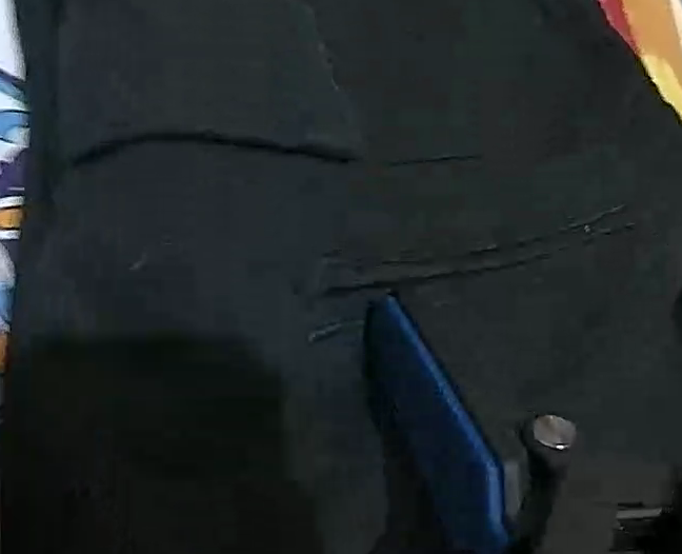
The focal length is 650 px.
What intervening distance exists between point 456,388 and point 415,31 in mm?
111

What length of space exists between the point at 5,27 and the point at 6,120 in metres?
0.030

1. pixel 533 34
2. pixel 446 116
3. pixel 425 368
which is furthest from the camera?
pixel 533 34

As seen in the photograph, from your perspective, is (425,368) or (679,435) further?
(679,435)

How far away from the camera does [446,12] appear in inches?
7.00

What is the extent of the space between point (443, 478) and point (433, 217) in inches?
2.62

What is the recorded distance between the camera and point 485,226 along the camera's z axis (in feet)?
0.487

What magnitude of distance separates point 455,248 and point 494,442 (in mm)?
66

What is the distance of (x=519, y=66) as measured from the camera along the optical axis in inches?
7.19

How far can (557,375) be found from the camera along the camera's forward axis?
148 millimetres

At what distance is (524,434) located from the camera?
83 mm

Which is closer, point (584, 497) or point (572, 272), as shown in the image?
point (584, 497)

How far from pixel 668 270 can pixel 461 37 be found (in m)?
0.093

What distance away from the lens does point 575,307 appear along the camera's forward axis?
0.512 feet

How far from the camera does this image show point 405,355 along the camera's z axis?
10.2 cm

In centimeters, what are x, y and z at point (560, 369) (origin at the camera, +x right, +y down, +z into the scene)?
(5.3, 2.4, 14.9)

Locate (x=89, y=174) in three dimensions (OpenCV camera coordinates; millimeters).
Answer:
(-43, -17, 105)

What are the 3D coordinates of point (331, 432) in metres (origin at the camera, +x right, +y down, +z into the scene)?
(-0.001, 0.026, 0.108)

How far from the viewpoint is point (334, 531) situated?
0.102m

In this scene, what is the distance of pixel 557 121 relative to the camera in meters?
0.179

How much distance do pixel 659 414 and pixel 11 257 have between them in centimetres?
16.7

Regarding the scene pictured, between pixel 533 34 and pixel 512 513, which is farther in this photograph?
pixel 533 34

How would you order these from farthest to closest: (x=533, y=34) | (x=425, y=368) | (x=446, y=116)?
(x=533, y=34) > (x=446, y=116) > (x=425, y=368)
